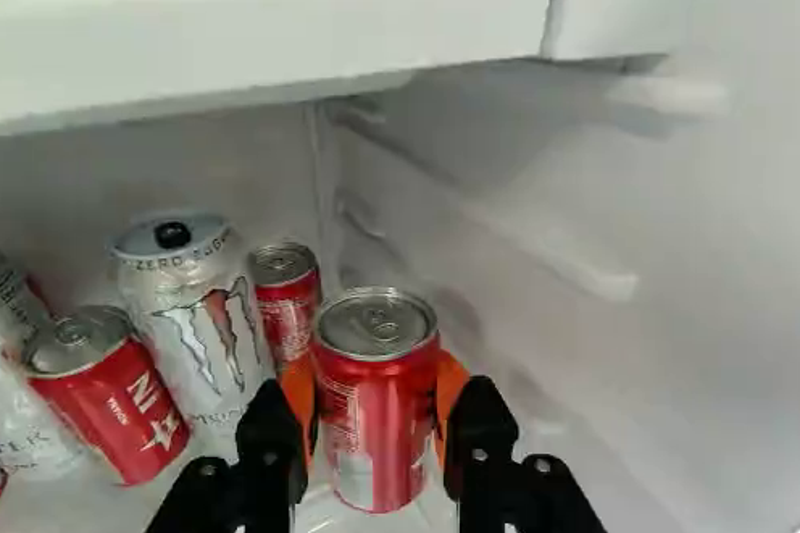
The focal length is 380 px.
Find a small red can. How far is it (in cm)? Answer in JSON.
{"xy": [89, 365], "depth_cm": 19.5}
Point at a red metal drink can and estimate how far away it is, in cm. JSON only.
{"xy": [286, 275], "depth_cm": 24.9}
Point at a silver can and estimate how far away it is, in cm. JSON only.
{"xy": [183, 275], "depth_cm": 18.2}
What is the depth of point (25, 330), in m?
0.21
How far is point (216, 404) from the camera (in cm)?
23.0
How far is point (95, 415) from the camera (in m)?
0.20
